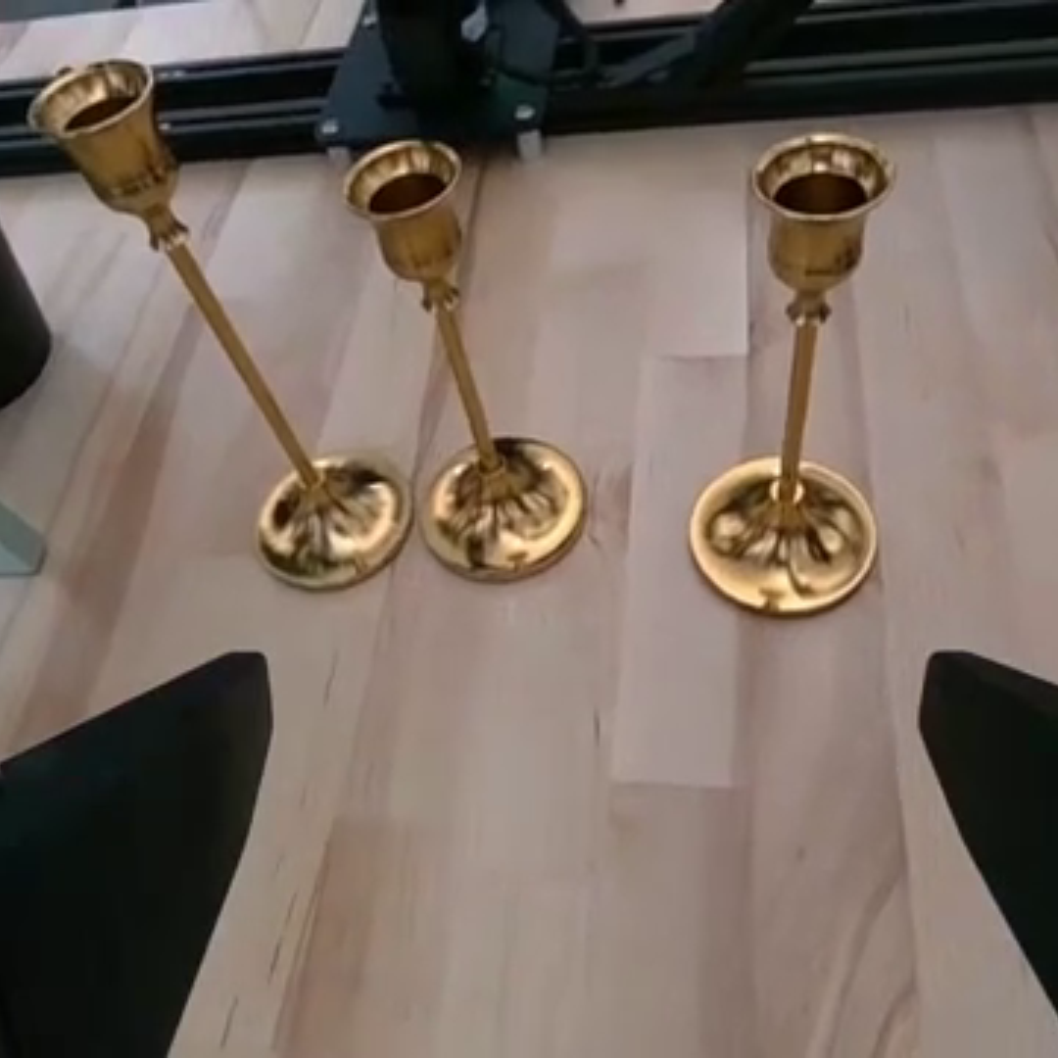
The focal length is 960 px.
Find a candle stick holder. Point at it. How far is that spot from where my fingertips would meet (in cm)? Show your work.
Where the fingertips would meet: at (607, 704), depth: about 11.0 cm
Candle stick holder: at (339, 509), depth: about 38.6 cm
Forward = object depth - fingertip depth = 38.6 - 11.0 = 27.6 cm
Right of the fingertips: about -8.3 cm
Down from the fingertips: about -3.0 cm
Distance = sqrt(forward^2 + right^2 + down^2) = sqrt(27.6^2 + (-8.3)^2 + (-3.0)^2) = 29.0 cm
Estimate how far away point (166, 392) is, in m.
0.46
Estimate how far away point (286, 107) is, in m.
0.55
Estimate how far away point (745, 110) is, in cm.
49.4
